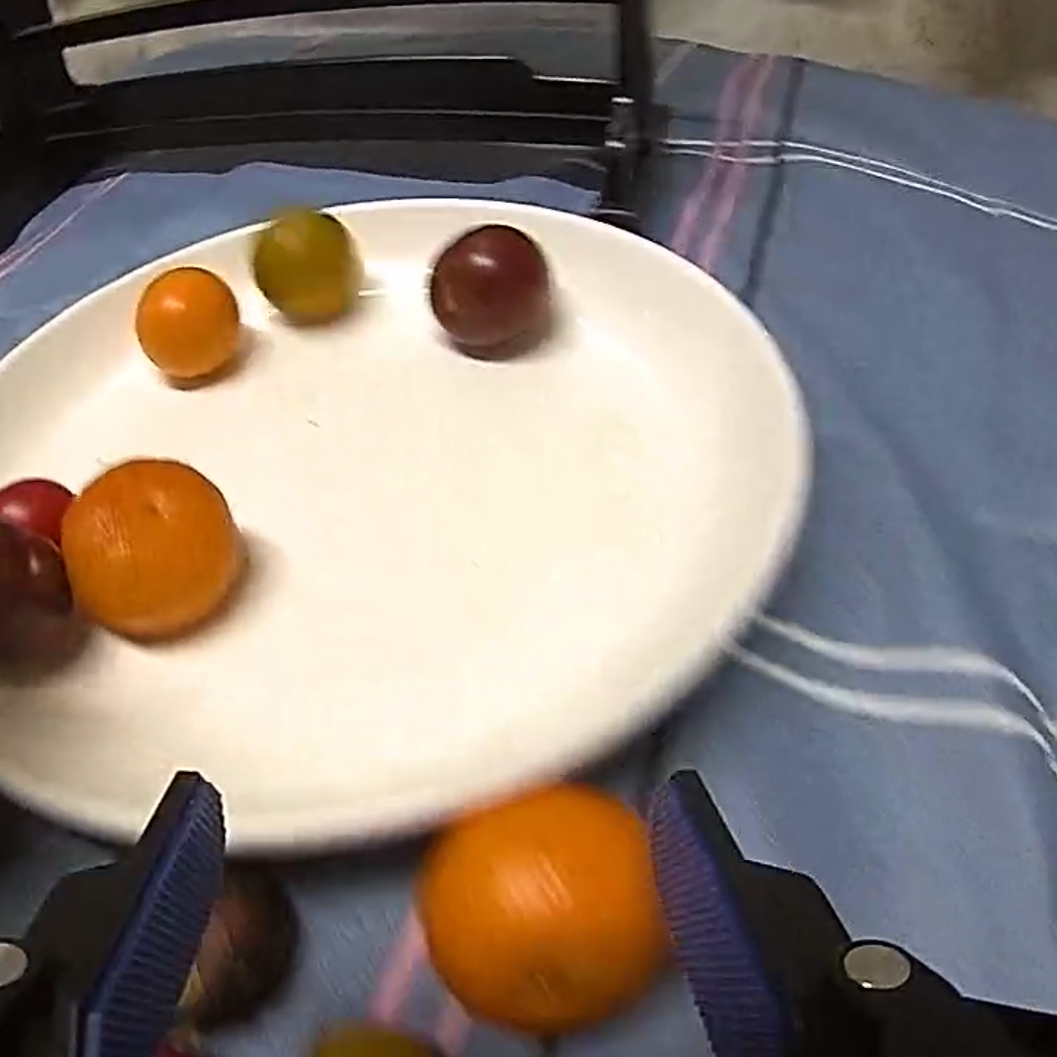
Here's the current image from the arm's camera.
Quick one: is the mandarin near [185, 318] under 1.6 centimeters wide? Answer yes or no.
=> no
Tell me how wide the dark red fruit near [488, 291] is. Answer in cm.
=> ~3.8 centimeters
Which sits further from the lens, the round orange citrus fruit near [537, 896] or the dark red fruit near [488, 291]?
=> the dark red fruit
